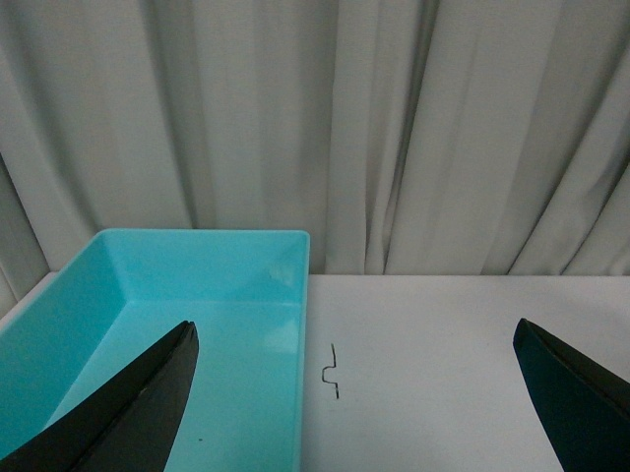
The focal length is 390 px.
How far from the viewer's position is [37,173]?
0.450m

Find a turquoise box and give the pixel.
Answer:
(149, 335)

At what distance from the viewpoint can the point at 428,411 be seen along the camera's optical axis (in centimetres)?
36.8

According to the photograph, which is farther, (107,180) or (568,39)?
(107,180)

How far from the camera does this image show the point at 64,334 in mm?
378

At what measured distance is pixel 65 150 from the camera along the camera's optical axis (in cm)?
44.8

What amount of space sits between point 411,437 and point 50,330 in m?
0.343

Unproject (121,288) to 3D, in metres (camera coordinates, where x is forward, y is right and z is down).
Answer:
(0.479, -0.237, 0.058)

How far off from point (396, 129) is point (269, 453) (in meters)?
0.341

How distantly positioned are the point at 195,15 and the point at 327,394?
0.380m

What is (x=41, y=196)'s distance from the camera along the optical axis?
0.472m

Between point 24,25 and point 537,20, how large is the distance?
48.8 cm

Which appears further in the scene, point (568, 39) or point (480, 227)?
point (480, 227)

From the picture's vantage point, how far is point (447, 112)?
0.406 meters

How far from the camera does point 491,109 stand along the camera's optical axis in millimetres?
403

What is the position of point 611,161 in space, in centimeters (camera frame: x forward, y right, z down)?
(45.0, 34.4, -9.3)

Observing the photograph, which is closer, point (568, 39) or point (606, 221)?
point (568, 39)

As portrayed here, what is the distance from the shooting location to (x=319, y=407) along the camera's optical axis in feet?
1.213
